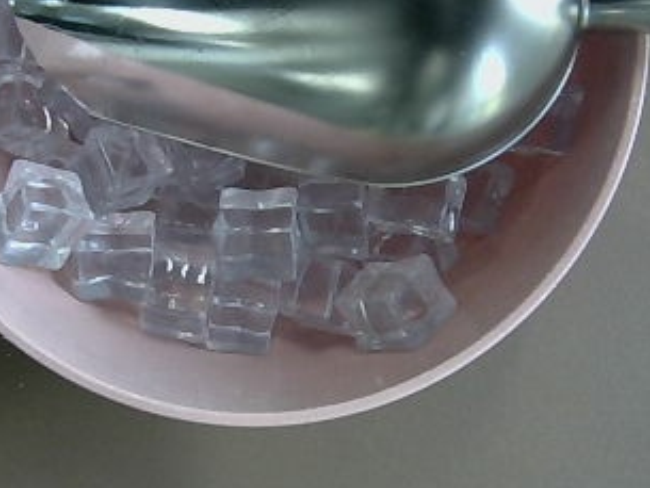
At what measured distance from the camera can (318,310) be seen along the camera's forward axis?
29.3 centimetres

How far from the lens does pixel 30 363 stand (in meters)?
0.342

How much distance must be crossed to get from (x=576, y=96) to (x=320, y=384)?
10.7 centimetres

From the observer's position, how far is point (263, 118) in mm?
261

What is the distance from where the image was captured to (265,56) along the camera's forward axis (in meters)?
0.249

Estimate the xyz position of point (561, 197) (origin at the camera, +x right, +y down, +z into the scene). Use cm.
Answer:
(6.4, -1.3, 27.5)

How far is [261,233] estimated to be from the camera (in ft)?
0.948

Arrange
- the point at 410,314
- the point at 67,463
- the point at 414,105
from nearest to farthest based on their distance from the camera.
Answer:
the point at 414,105 < the point at 410,314 < the point at 67,463

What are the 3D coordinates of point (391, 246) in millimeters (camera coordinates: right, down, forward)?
(19, 1, 289)

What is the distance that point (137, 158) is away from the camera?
0.285 metres

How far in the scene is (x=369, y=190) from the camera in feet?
0.940

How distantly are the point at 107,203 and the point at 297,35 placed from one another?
80mm

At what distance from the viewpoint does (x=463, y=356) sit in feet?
0.825

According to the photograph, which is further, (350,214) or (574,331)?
(574,331)

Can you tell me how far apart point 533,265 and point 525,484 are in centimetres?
11.6

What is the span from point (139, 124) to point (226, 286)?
5.5 centimetres

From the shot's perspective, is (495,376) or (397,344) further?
(495,376)

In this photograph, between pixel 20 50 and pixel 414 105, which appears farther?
pixel 20 50

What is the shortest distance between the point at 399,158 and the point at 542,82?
3.9 centimetres

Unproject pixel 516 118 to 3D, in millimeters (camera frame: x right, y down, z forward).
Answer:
(47, -31, 252)

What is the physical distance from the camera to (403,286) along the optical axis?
0.282 m

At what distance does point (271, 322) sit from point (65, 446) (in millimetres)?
99

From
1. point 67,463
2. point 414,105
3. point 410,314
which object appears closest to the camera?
point 414,105
